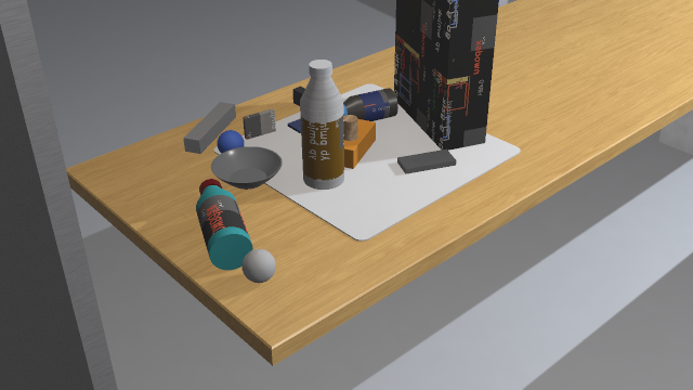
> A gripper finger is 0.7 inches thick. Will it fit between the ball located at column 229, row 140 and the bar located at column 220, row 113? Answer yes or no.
yes
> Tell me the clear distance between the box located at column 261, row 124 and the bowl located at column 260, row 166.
2.7 inches
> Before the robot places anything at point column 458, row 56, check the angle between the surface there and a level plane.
90 deg
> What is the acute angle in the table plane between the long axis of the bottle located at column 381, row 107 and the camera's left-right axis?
25 deg
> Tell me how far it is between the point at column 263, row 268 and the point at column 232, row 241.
2.1 inches
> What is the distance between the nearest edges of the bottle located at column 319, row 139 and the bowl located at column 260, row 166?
1.1 inches
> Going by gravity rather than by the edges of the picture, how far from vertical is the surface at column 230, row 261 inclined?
0 deg
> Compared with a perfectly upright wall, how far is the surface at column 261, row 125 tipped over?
0 deg
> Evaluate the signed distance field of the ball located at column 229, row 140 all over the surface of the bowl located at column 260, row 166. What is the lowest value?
0.3 inches
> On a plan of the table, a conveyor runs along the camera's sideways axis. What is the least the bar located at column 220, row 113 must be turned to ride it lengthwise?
72 deg
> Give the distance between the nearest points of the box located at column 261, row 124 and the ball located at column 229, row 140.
1.2 inches
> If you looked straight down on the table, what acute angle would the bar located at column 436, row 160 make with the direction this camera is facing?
73 deg
